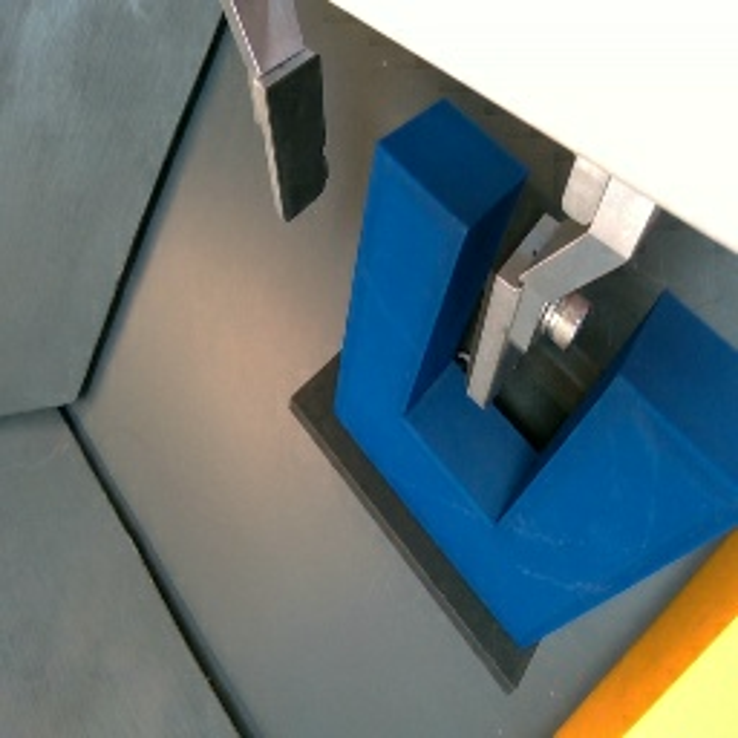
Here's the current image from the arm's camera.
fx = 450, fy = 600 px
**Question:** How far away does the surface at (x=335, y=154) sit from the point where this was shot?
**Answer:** 8.8 inches.

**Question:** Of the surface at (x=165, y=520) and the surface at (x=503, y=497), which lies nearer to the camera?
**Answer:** The surface at (x=503, y=497).

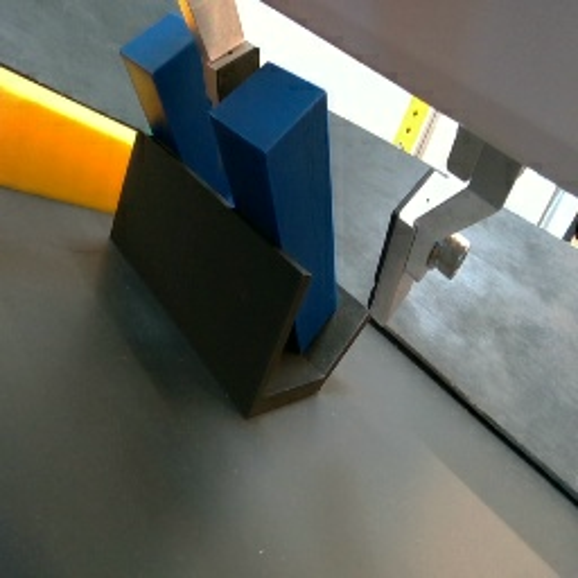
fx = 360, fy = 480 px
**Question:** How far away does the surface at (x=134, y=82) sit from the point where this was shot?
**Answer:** 6.5 inches.

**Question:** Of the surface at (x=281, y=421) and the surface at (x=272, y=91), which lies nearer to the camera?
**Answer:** The surface at (x=272, y=91).

